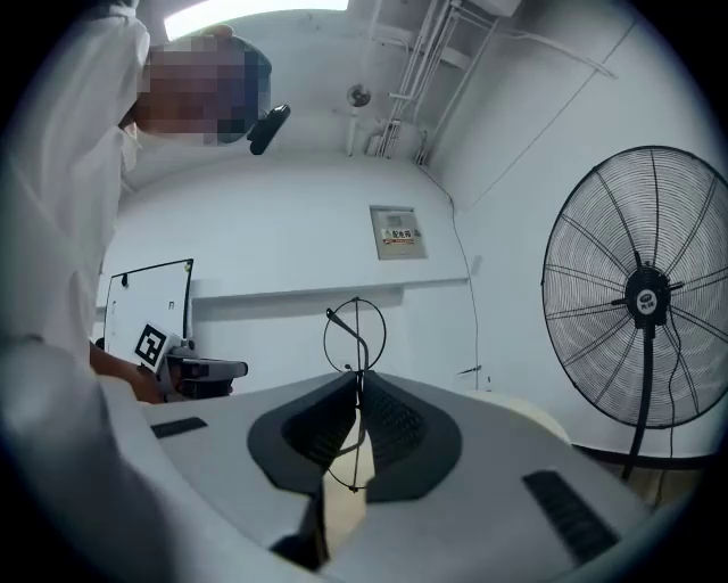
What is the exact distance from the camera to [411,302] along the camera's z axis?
1343mm

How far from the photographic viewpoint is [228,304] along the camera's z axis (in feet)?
3.655

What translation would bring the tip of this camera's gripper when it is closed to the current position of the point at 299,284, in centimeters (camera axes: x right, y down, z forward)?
(-45.1, -8.5, 104.2)

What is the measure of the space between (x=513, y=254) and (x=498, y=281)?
0.259m

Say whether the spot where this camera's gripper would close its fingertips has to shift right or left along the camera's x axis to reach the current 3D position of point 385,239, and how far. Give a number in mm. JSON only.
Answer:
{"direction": "right", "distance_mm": 173}

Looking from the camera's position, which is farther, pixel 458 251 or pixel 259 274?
pixel 458 251

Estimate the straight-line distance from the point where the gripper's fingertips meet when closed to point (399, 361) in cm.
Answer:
131.5

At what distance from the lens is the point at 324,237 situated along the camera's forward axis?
129.1 cm

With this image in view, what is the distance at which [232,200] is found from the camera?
1.246 m

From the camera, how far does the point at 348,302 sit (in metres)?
1.324

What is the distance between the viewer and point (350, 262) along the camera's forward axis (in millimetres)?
1270

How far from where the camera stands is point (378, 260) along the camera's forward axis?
1.319m

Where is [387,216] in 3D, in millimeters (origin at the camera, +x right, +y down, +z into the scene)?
(200, -666, 1520)

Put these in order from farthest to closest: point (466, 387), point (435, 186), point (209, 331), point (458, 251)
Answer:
point (435, 186)
point (458, 251)
point (466, 387)
point (209, 331)

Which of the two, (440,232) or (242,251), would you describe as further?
(440,232)

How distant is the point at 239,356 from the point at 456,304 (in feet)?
5.869

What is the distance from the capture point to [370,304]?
1.365 metres

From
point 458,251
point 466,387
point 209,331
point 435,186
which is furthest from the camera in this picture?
point 435,186

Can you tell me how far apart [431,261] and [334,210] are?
93.8 cm

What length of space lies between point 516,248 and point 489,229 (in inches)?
12.39

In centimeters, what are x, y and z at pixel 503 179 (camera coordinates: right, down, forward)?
(110.6, -87.9, 102.2)

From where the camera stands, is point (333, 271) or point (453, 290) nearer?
point (333, 271)

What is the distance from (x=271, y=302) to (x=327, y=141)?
1761 millimetres

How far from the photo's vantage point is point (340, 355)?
1.202 metres

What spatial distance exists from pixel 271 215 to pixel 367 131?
1.360 m

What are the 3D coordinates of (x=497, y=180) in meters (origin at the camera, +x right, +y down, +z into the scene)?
(1.092, -0.896, 1.076)

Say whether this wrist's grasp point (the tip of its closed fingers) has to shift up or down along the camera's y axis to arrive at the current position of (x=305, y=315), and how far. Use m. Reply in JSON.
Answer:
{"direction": "down", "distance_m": 0.150}
